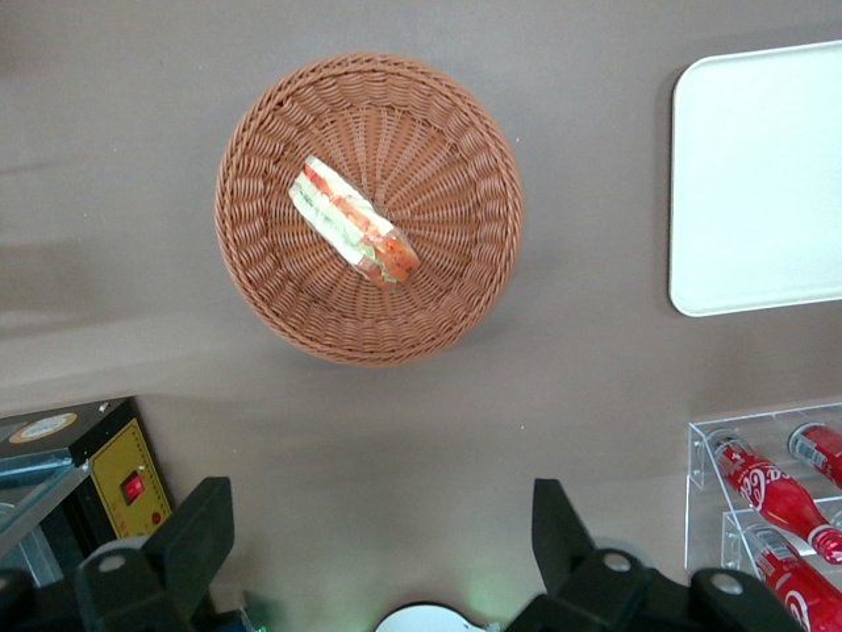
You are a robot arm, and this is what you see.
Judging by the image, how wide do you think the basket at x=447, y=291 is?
29.1 cm
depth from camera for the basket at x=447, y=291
54.9 cm
